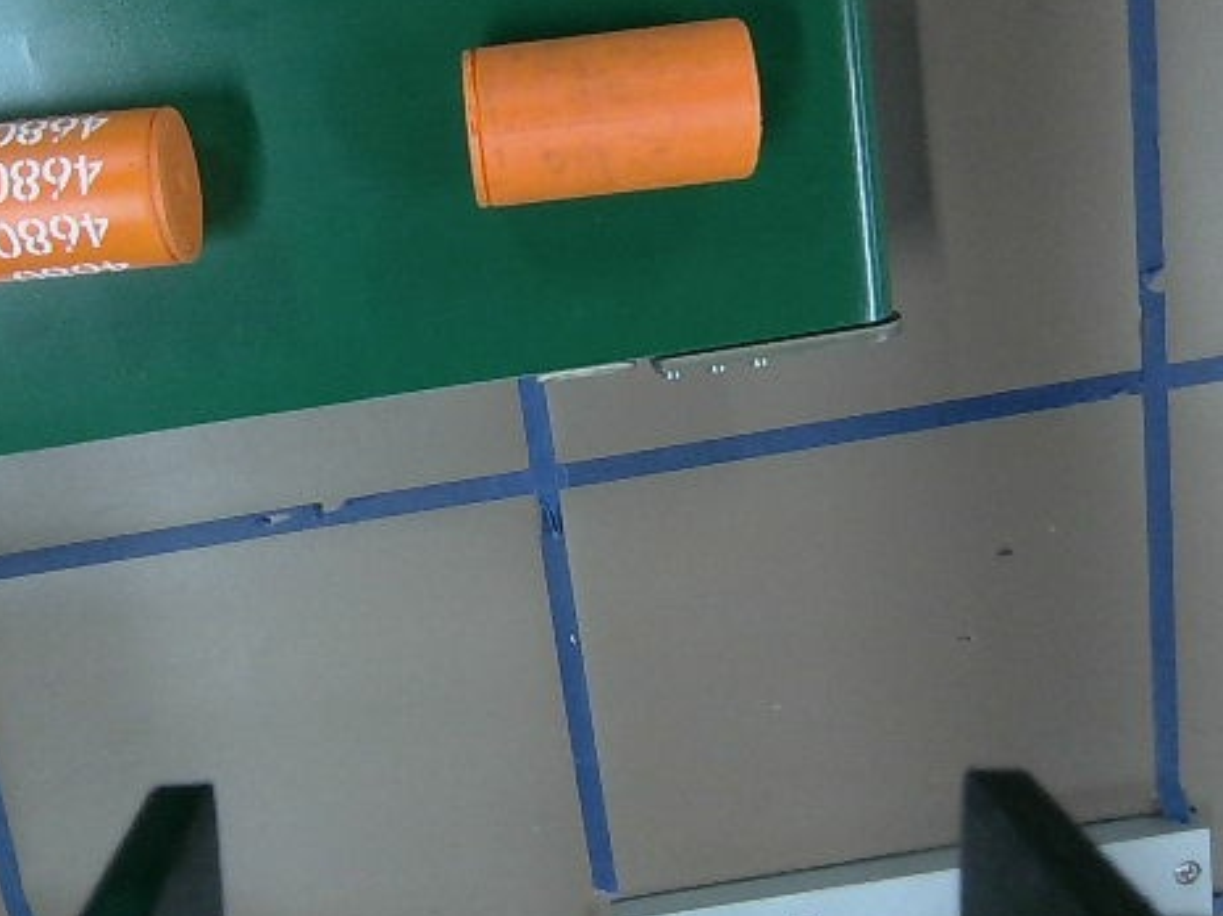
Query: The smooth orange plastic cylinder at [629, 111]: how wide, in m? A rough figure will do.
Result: ~0.04 metres.
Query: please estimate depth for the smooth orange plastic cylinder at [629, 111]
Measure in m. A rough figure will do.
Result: ~0.34 metres.
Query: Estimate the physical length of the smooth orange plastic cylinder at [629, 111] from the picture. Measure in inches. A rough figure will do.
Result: ~3 inches.
